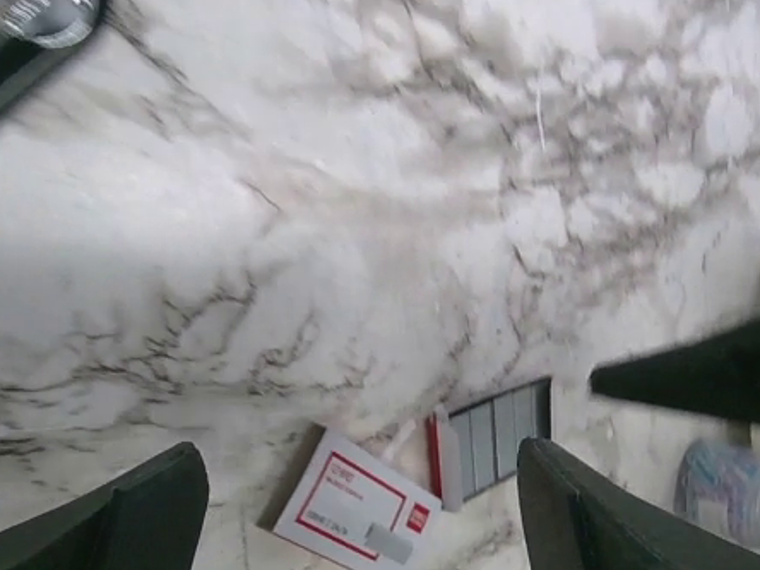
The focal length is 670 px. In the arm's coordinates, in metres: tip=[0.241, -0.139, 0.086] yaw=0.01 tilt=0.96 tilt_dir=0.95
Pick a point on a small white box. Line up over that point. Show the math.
Small white box: at (362, 516)
Spot straight below the gripper: (206, 402)
Gap right in the image ≈ 0.054 m
Gap up in the image ≈ -0.049 m
Image right, in the arm's axes = (cos(yaw), sin(yaw)) = (cos(0.01), sin(0.01)) = (1.000, 0.010)
Image up, in the arm's axes = (-sin(yaw), cos(yaw)) = (-0.010, 1.000)
Move = gap right × image right + gap up × image up = 0.054 × (1.000, 0.010) + (-0.049) × (-0.010, 1.000) = (0.054, -0.048) m
Goal = tip + move = (0.241, -0.139) + (0.054, -0.048) = (0.295, -0.187) m
Length of the move = √(0.054² + (-0.048)²) = 0.072 m
Lined up before the move (within 0.02 m)? 0.072 ≥ 0.02, so no
